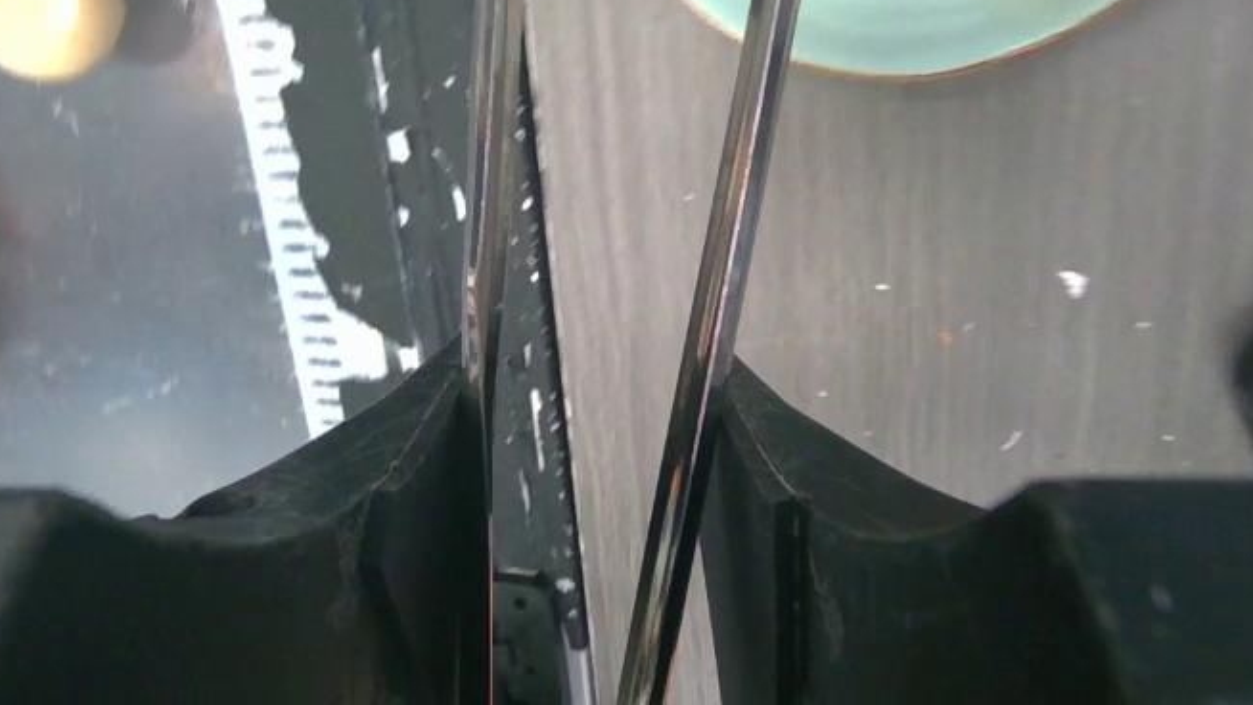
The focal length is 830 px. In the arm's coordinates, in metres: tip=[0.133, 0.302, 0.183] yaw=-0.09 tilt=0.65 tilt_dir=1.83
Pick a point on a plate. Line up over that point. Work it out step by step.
Plate: at (922, 4)
Where the gripper would land: (710, 184)
Offset right in the image ~ 0.066 m
Offset up in the image ~ 0.063 m
Image right, in the arm's axes = (cos(yaw), sin(yaw)) = (cos(-0.09), sin(-0.09)) = (0.996, -0.090)
Image up, in the arm's axes = (-sin(yaw), cos(yaw)) = (0.090, 0.996)
Move = offset right * image right + offset up * image up = 0.066 * (0.996, -0.090) + 0.063 * (0.090, 0.996) = (0.071, 0.057) m
New position = tip + move = (0.133, 0.302) + (0.071, 0.057) = (0.204, 0.359) m
Length of the move = sqrt(0.071**2 + 0.057**2) = 0.091 m
Lined up already (within 0.02 m)? 0.091 >= 0.02, so no
